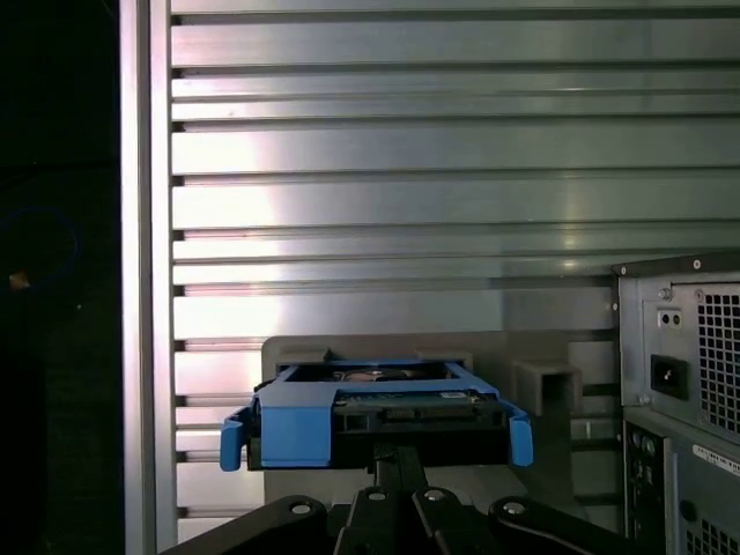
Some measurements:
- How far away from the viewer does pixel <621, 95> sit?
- 33.7 centimetres
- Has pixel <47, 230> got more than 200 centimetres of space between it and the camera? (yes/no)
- No
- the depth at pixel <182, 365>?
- 32.9 centimetres
